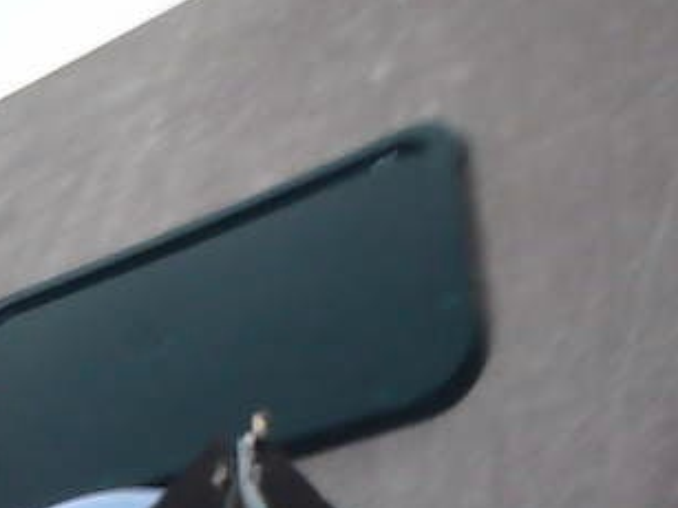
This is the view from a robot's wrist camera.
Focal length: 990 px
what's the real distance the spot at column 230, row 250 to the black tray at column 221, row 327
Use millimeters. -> 54mm.
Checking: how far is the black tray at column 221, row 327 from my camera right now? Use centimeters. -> 38.3cm.
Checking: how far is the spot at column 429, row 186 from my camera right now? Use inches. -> 15.4in.
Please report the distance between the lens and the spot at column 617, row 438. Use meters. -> 0.272m.
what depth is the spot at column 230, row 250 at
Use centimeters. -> 42.9cm.
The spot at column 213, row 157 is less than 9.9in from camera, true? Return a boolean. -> False
